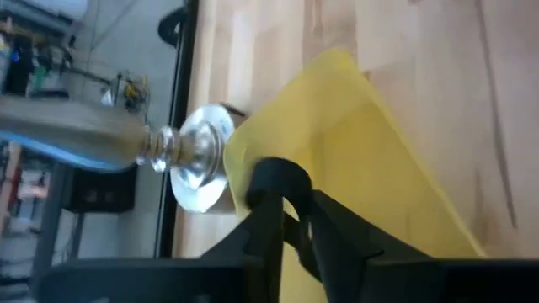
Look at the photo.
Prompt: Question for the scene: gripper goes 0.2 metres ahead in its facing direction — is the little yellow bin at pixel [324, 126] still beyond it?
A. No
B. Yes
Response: A

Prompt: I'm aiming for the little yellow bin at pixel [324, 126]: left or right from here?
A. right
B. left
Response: A

